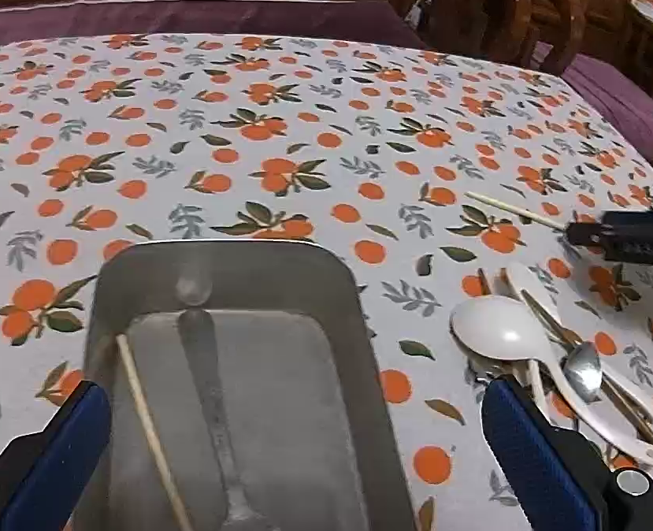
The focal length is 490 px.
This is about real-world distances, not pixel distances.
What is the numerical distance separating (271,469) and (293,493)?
1.5cm

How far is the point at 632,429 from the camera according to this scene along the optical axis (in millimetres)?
256

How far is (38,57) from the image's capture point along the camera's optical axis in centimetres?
46.5

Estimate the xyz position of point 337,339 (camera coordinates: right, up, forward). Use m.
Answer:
(0.006, -0.040, 0.256)

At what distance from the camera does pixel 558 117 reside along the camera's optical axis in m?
0.572

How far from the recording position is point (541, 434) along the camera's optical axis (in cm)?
9.1

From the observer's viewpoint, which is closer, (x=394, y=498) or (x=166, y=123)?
(x=394, y=498)

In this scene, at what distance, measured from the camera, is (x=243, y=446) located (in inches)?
8.52

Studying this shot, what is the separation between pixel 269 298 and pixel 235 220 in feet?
0.273

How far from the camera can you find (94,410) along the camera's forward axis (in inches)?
3.96

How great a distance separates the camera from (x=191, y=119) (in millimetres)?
407

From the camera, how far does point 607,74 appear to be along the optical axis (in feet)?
3.769

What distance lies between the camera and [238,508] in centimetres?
19.4

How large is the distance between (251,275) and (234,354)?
43 millimetres

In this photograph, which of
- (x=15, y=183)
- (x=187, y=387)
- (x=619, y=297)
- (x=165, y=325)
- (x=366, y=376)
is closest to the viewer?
(x=366, y=376)

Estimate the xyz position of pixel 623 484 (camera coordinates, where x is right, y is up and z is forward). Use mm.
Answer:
(55, -41, 71)

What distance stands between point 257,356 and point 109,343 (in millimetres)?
78

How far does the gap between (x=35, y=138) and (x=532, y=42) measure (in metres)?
0.886

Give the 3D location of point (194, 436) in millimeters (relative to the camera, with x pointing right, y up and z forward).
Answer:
(-62, -82, 214)

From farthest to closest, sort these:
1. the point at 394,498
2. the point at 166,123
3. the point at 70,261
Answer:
the point at 166,123, the point at 70,261, the point at 394,498

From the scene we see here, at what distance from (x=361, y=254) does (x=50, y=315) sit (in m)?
0.200

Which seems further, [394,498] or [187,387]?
[187,387]

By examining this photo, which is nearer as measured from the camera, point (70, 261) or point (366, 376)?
point (366, 376)
